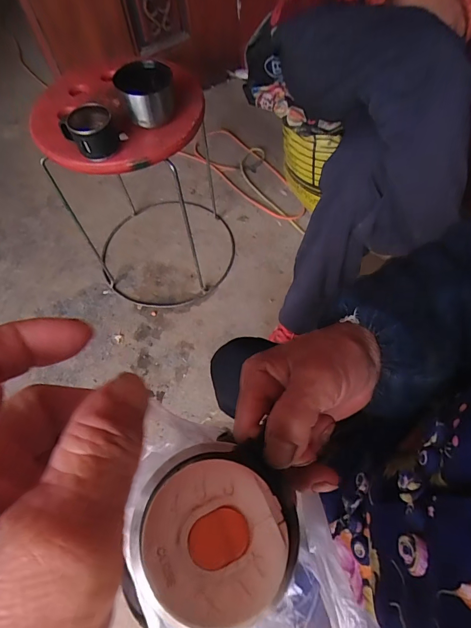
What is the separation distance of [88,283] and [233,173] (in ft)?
1.904

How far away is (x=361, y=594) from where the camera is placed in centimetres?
26.9

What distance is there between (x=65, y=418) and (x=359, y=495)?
0.234m

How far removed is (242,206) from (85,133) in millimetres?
639

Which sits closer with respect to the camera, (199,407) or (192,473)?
(192,473)

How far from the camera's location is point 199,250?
105.7 cm

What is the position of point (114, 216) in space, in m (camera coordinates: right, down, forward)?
(-0.384, -0.310, 1.195)

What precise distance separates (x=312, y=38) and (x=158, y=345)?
694 millimetres

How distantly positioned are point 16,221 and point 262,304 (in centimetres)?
81.8

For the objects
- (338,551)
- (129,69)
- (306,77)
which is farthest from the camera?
(306,77)

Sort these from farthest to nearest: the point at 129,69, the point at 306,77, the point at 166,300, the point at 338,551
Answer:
the point at 166,300, the point at 306,77, the point at 129,69, the point at 338,551

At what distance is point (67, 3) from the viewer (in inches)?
41.47

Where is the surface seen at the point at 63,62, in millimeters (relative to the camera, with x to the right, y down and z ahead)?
(-536, -783, 1170)

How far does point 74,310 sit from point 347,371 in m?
0.945

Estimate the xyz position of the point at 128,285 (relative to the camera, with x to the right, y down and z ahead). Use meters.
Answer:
(-0.297, -0.079, 1.043)

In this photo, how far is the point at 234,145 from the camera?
50.63 inches

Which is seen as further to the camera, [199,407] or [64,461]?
[199,407]

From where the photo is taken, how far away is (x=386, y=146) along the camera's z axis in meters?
0.579

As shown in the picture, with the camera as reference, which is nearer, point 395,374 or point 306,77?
point 395,374

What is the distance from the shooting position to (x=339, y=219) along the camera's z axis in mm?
700

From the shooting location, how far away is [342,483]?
348 mm

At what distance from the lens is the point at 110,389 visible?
0.365 ft

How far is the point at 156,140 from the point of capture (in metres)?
0.645
